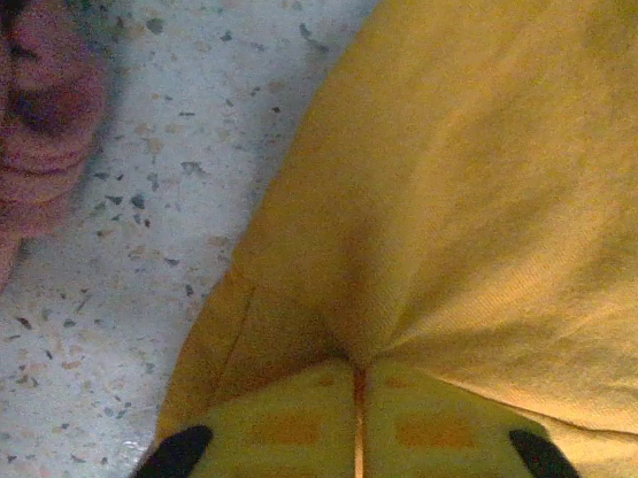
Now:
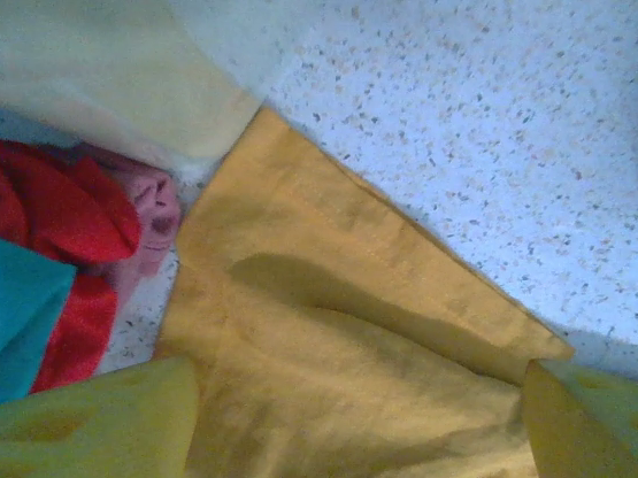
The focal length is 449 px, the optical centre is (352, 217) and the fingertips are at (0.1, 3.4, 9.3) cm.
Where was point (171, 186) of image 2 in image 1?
[57, 10]
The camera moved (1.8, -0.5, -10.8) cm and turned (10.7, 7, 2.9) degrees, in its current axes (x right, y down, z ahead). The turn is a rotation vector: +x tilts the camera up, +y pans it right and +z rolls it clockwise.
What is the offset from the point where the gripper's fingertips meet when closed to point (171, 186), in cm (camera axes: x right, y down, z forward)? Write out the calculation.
Match in image 1: (57, 10)
Lens distortion: small
Corrected for the turn = (57, 10) rotated by (-10.7, -7, -2.9) degrees = (-14, 107)
Disparity in x = -14 − 171 = -185 px
Pixels from centre = -14 − 352 = -366 px
Depth = (focal length × move right − pixels from centre × move ahead) / disparity = (449 × 1.8 − (-366) × (-10.8)) / (-185) = (808.2 − 3952.8) / (-185) = -3144.6 / (-185) = 17.0 cm
Right of the camera = (x − centre x) × depth / focal length = (171 − 352) × 17.0 / 449 = -6.9 cm
Down from the camera = (y − centre y) × depth / focal length = (186 − 217) × 17.0 / 449 = -1.2 cm
Offset = (right, down, depth) − fingertips = (-6.9, -1.2, 17.0) − (0.1, 3.4, 9.3) = (-7.0, -4.6, 7.7) cm
Between the fingers? no
